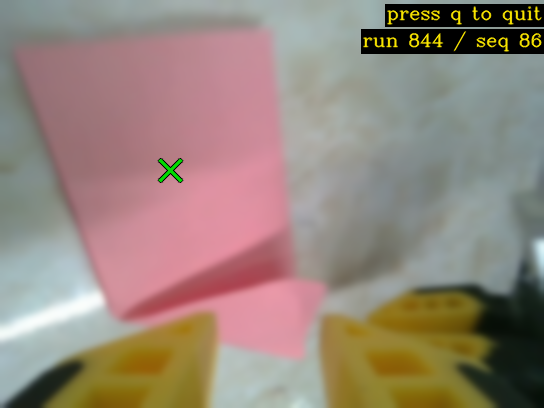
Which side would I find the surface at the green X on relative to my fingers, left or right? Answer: Left.
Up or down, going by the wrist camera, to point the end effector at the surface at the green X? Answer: Up.
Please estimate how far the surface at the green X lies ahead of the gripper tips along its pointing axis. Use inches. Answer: 2.3 in.
